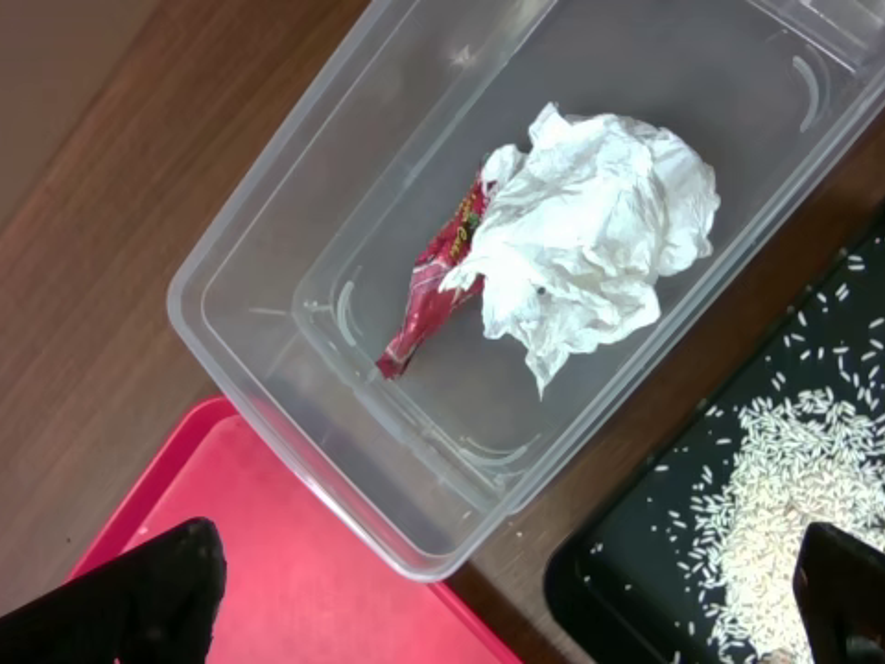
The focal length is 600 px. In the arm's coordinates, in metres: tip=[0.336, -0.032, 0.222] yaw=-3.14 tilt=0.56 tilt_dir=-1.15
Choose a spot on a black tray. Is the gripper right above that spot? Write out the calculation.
Black tray: at (622, 605)
Where the gripper would land: (618, 431)
Error right in the picture: about 0.002 m
Error up in the picture: about -0.091 m
Picture right, in the arm's axes = (cos(yaw), sin(yaw)) = (cos(-3.14), sin(-3.14)) = (-1.000, -0.002)
Picture up, in the arm's axes = (-sin(yaw), cos(yaw)) = (0.002, -1.000)
Move = error right * picture right + error up * picture up = 0.002 * (-1.000, -0.002) + (-0.091) * (0.002, -1.000) = (-0.002, 0.091) m
Target = tip + move = (0.336, -0.032) + (-0.002, 0.091) = (0.334, 0.059) m
Length of the move = sqrt((-0.002)^2 + 0.091^2) = 0.091 m
Lined up (within 0.02 m)? 0.091 >= 0.02, so no
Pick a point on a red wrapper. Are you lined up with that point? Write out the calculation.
Red wrapper: at (434, 303)
Where the gripper would land: (618, 431)
Error right in the picture: about -0.098 m
Error up in the picture: about 0.068 m
Picture right, in the arm's axes = (cos(yaw), sin(yaw)) = (cos(-3.14), sin(-3.14)) = (-1.000, -0.002)
Picture up, in the arm's axes = (-sin(yaw), cos(yaw)) = (0.002, -1.000)
Move = error right * picture right + error up * picture up = -0.098 * (-1.000, -0.002) + 0.068 * (0.002, -1.000) = (0.098, -0.068) m
Target = tip + move = (0.336, -0.032) + (0.098, -0.068) = (0.434, -0.100) m
Length of the move = sqrt(0.098^2 + (-0.068)^2) = 0.119 m
Lined up (within 0.02 m)? 0.119 >= 0.02, so no
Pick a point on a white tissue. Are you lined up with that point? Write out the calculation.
White tissue: at (598, 218)
Where the gripper would land: (618, 431)
Error right in the picture: about -0.007 m
Error up in the picture: about 0.105 m
Picture right, in the arm's axes = (cos(yaw), sin(yaw)) = (cos(-3.14), sin(-3.14)) = (-1.000, -0.002)
Picture up, in the arm's axes = (-sin(yaw), cos(yaw)) = (0.002, -1.000)
Move = error right * picture right + error up * picture up = -0.007 * (-1.000, -0.002) + 0.105 * (0.002, -1.000) = (0.007, -0.105) m
Target = tip + move = (0.336, -0.032) + (0.007, -0.105) = (0.343, -0.137) m
Length of the move = sqrt(0.007^2 + (-0.105)^2) = 0.105 m
Lined up (within 0.02 m)? 0.105 >= 0.02, so no
